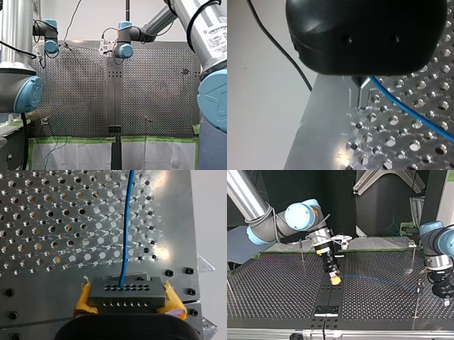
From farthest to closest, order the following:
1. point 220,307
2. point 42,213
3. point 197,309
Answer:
point 220,307, point 197,309, point 42,213

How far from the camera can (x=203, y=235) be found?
1.040 feet

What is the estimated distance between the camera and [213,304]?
342mm

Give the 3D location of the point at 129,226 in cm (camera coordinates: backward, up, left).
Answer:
(-28.7, 3.9, -2.1)

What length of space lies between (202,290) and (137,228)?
0.488 ft

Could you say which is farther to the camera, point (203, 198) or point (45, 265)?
point (203, 198)

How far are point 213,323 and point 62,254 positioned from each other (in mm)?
269

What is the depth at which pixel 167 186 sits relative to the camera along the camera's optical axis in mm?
289

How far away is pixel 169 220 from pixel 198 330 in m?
0.164

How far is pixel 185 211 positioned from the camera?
0.962 feet

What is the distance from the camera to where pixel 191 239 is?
0.296 meters

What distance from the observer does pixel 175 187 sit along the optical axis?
0.290 meters

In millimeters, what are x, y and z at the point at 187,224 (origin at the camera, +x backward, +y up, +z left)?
(-294, 43, -103)

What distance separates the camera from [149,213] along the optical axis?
28.9 centimetres

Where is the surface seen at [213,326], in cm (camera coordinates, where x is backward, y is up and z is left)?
(-32.8, -11.2, -15.8)

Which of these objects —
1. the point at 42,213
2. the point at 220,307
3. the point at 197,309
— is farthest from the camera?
the point at 220,307

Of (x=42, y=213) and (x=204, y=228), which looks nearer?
(x=42, y=213)

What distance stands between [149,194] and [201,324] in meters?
0.198

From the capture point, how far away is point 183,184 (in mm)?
291

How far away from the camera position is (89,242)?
0.933 feet

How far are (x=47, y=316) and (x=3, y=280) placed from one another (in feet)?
0.238

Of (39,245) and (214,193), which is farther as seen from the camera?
(214,193)

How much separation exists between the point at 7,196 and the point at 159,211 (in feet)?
0.637
